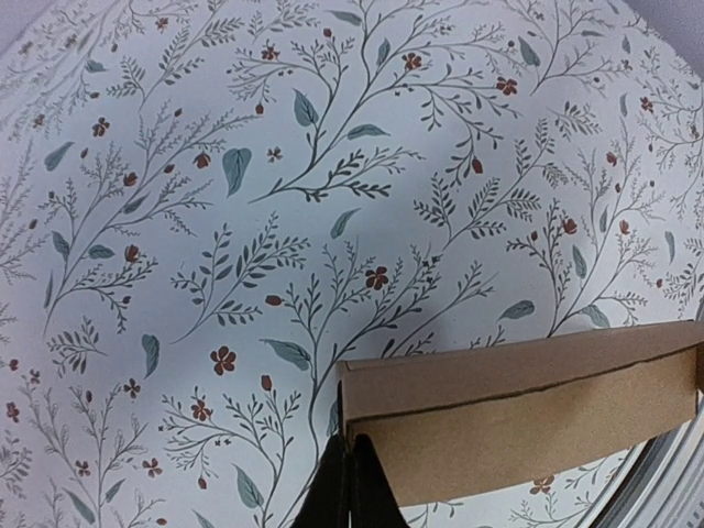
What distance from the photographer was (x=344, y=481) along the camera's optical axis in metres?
0.075

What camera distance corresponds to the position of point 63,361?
20.5 centimetres

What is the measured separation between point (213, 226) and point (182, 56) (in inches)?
5.82

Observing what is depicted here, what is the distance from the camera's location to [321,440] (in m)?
0.205

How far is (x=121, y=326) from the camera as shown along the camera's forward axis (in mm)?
211

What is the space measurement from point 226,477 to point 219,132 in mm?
226

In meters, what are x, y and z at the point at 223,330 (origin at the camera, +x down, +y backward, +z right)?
(0.044, -0.214, -0.075)

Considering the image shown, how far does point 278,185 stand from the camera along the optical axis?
0.230 m

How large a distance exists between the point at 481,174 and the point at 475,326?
0.100 meters

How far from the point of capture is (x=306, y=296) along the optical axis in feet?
0.719

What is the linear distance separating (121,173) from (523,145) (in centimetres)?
28.8

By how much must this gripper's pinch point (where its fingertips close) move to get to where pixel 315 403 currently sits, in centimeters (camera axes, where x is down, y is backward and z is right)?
(3.3, -11.6, -2.0)

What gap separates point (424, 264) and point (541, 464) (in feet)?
0.445

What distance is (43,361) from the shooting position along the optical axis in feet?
0.667

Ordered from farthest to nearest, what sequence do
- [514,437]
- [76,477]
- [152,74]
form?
[152,74] > [76,477] > [514,437]

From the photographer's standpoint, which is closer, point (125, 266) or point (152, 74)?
point (125, 266)

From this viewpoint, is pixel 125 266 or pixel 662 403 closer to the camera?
pixel 662 403

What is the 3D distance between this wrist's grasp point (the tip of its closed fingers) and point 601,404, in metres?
0.102

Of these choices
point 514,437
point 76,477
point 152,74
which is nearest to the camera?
point 514,437

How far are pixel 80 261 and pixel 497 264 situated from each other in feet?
0.928

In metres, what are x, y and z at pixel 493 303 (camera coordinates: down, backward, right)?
(0.028, -0.222, 0.091)

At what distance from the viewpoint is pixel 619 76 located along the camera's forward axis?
0.263 m

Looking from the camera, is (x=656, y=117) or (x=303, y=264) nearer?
(x=303, y=264)

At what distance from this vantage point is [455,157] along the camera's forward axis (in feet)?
0.781

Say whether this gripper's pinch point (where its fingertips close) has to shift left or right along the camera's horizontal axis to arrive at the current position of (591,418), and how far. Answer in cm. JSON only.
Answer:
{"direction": "right", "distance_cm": 9.5}

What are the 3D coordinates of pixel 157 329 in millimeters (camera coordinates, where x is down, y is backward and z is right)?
(45, -212, -120)

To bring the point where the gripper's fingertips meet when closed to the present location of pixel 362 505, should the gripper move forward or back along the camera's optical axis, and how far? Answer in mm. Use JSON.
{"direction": "back", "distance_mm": 31}
